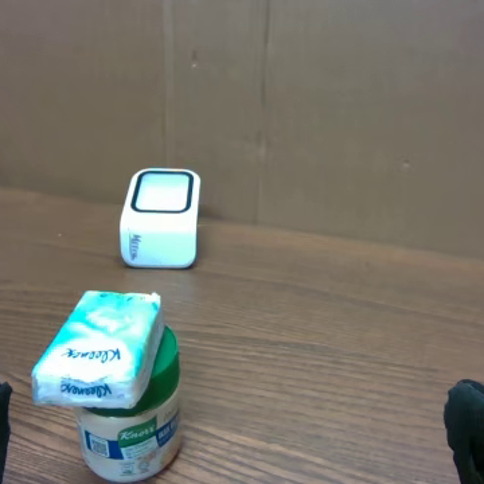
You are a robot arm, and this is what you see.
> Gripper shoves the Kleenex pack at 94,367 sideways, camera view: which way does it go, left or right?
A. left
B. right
A
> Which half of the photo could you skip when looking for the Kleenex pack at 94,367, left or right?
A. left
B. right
B
